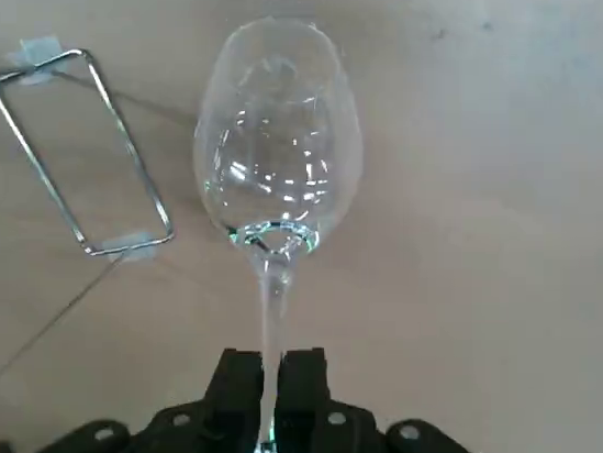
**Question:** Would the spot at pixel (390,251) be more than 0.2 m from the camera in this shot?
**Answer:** Yes

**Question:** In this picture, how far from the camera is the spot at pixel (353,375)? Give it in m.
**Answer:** 0.495 m

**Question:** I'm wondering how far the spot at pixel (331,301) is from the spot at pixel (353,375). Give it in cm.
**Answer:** 10.8 cm

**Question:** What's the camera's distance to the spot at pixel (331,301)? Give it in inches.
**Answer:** 17.8 in

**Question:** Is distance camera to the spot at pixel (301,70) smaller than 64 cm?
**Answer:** Yes

